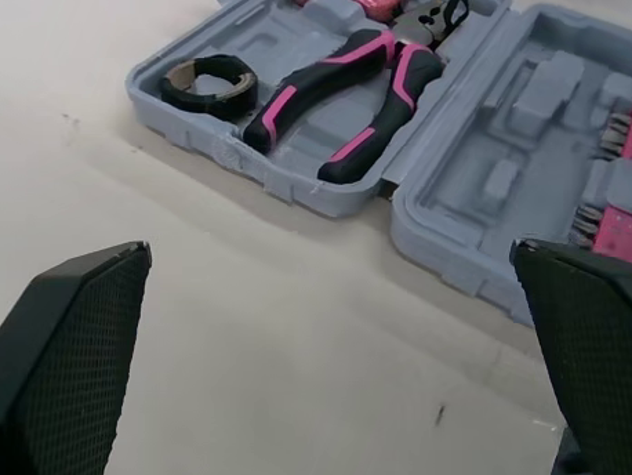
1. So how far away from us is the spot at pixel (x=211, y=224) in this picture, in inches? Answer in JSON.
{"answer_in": 8.1}
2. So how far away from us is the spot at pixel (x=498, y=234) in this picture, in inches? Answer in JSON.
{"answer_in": 8.2}
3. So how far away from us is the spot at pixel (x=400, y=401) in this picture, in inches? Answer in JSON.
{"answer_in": 6.7}
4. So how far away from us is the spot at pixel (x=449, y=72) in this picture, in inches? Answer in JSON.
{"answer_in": 10.4}
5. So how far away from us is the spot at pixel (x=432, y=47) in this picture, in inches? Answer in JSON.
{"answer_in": 10.8}
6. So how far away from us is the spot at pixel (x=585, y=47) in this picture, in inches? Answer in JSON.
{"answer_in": 11.8}
